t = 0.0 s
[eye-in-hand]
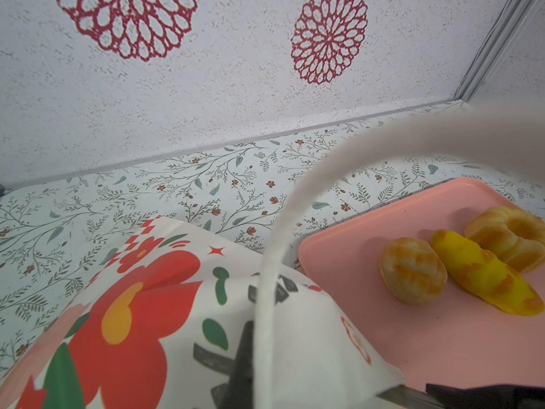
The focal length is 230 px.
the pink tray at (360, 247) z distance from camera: 35.6 cm
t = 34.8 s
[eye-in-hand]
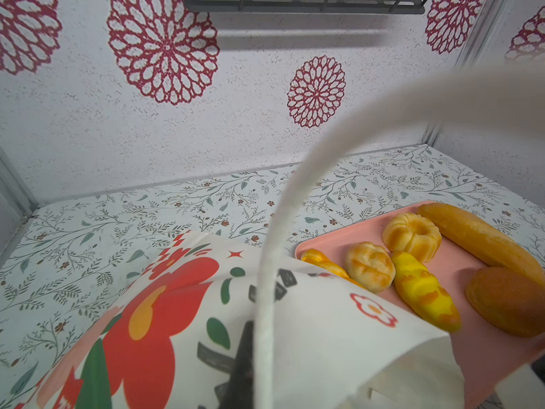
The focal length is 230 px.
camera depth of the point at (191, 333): 10.5 cm
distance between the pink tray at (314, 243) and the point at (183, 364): 36.7 cm
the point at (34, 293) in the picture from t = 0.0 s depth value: 30.4 cm
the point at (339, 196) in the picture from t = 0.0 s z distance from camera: 43.2 cm
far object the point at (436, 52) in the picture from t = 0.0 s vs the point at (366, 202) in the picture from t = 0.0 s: The point at (436, 52) in the picture from t = 0.0 s
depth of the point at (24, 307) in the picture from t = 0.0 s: 29.2 cm
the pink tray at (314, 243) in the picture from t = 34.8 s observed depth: 44.6 cm
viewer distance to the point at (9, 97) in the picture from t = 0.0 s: 36.5 cm
